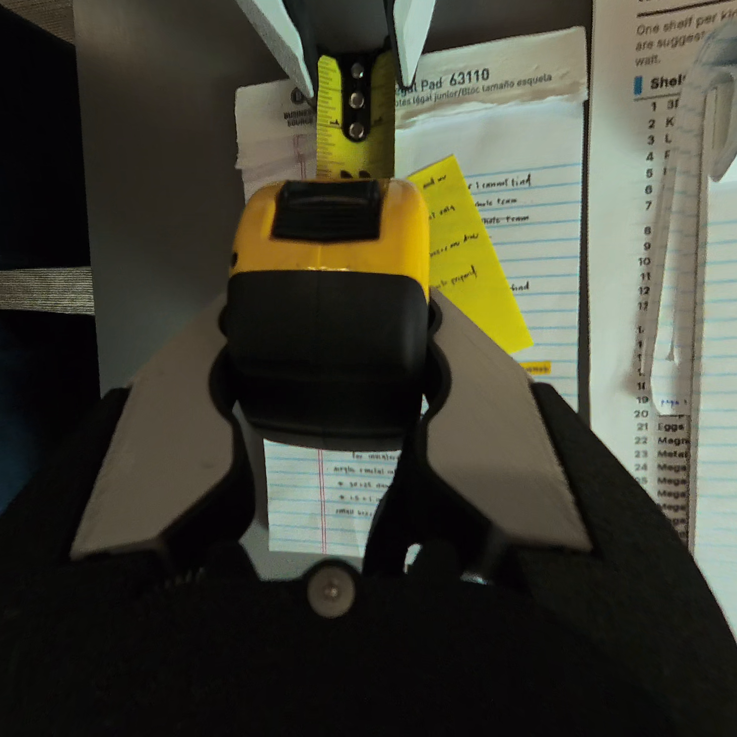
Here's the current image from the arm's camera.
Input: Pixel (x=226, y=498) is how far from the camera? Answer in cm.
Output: About 6.9 cm from the camera.
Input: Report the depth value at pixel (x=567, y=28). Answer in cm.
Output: Its depth is about 13.5 cm.
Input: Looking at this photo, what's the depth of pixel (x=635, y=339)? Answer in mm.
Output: 156 mm.
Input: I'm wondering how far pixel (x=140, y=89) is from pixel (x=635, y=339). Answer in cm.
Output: Approximately 22.6 cm.
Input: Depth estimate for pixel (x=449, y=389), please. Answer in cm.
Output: I'd say 9.3 cm.
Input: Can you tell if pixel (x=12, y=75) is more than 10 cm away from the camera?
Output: yes
